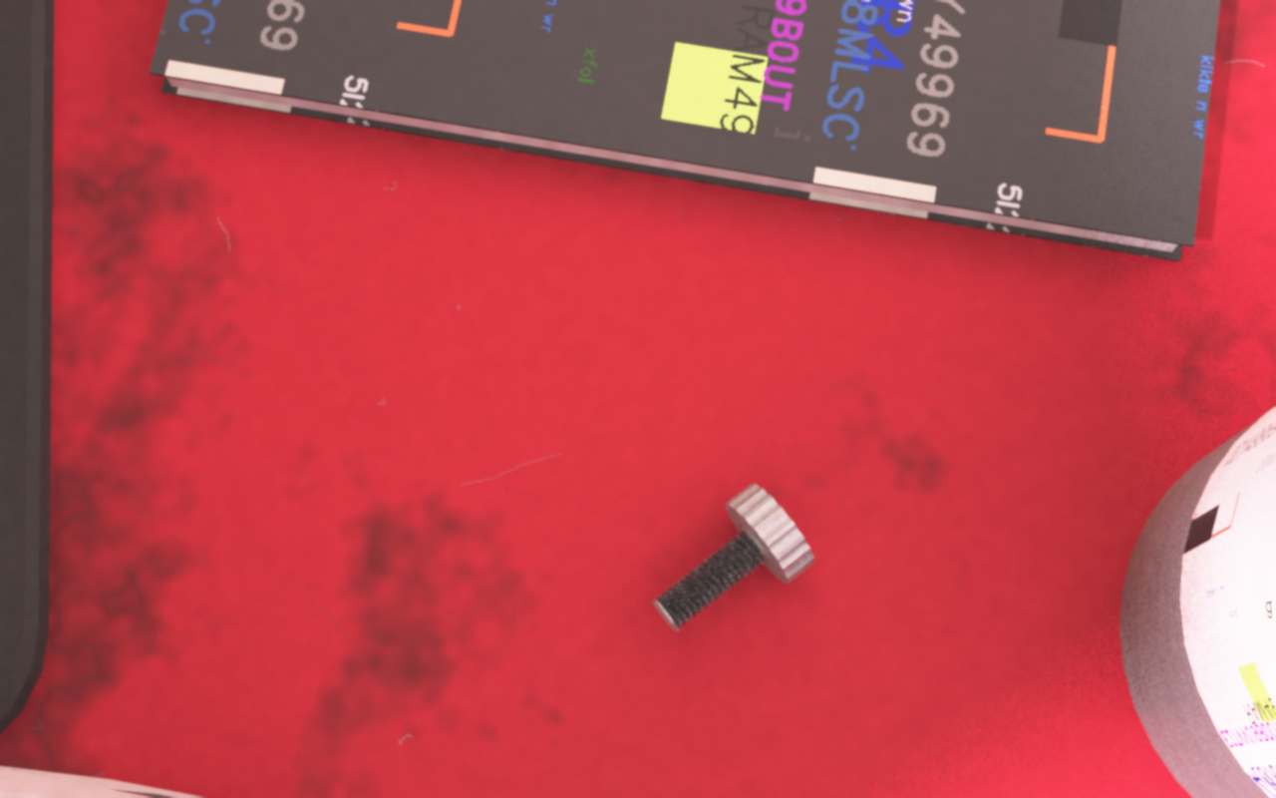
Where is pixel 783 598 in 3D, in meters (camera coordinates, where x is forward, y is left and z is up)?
(0.339, -0.028, -0.039)

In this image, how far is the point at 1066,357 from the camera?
0.351 meters

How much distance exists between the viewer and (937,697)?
334 mm

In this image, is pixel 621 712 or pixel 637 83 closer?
pixel 621 712

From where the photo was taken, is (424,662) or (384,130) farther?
(384,130)

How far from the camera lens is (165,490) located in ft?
1.133

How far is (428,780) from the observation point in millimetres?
331

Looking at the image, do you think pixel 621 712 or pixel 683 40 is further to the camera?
pixel 683 40

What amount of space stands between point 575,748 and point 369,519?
61 millimetres

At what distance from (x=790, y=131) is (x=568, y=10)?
53 millimetres

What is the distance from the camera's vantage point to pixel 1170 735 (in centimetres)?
31.8

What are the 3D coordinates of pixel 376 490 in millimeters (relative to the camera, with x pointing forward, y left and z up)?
(345, 52, -18)

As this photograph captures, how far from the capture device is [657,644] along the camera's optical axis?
337 mm

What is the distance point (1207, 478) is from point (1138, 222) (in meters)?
0.064

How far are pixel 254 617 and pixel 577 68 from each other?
12.8 centimetres

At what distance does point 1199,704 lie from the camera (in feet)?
0.974

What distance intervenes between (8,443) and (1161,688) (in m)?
0.222

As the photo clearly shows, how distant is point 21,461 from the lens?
337 millimetres

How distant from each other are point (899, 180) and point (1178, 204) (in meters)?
0.056

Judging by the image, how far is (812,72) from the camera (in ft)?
1.166

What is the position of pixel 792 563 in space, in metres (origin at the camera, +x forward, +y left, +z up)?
(0.325, -0.029, -0.031)
